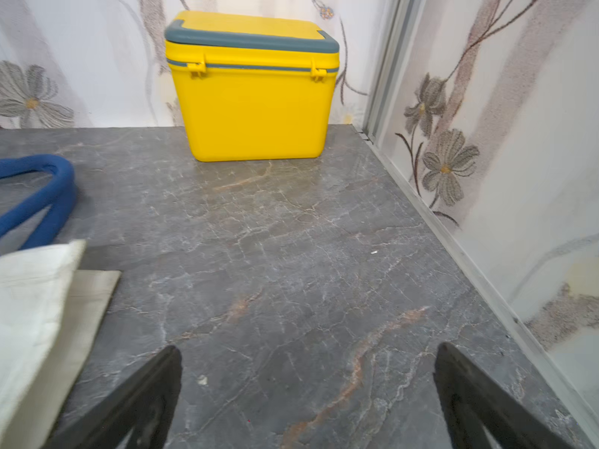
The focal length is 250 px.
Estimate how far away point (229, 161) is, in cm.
39.6
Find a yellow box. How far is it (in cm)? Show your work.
Location: (254, 69)
Edges: (175, 87), (335, 81)
Apparent size = √((335 − 175)² + (87 − 81)²) = 160 px
Physical size ≈ 20.4 cm
Depth = focal length × physical size ÷ apparent size = 250 × 20.4 ÷ 160 = 31.9 cm
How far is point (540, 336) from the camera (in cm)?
26.7
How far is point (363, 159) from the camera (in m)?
0.449
